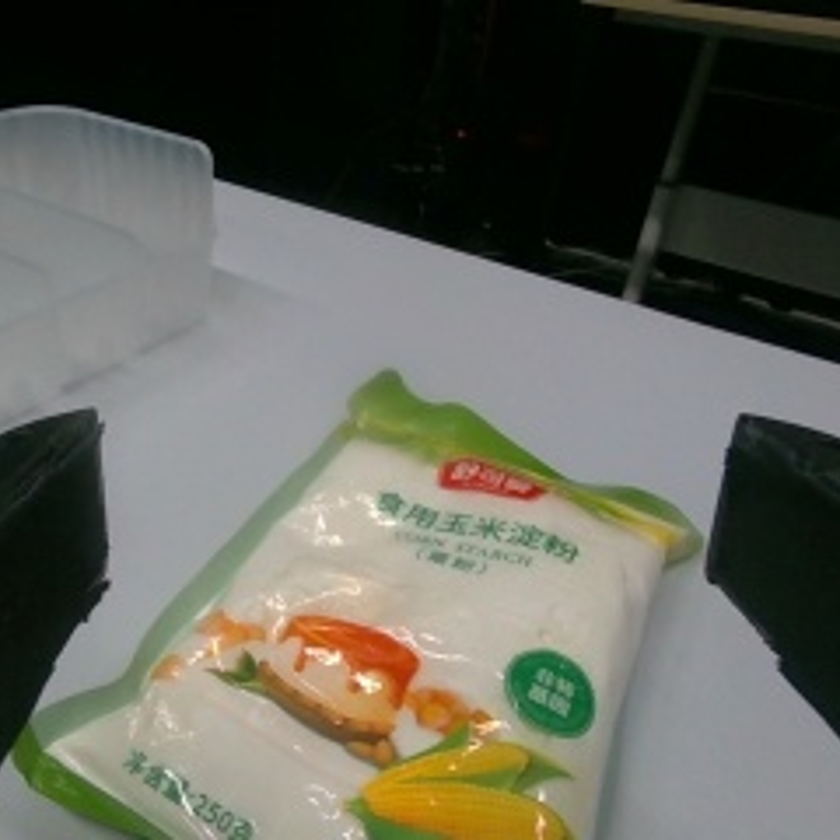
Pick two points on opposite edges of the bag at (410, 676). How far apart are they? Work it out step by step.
Real size: about 13.4 cm
Opposite edges: (196, 574), (606, 771)
Size in pixels = sqrt((606 - 196)^2 + (771 - 574)^2) = 455 px
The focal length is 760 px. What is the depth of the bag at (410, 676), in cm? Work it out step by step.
Distance from the camera = focal length * real size / size in pixels = 760 * 13.4 / 455 = 22.4 cm
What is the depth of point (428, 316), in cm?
45.9
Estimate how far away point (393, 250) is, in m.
0.542
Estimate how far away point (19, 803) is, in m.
0.203
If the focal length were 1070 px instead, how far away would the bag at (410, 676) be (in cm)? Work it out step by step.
Distance from the camera = focal length * real size / size in pixels = 1070 * 13.4 / 455 = 31.5 cm
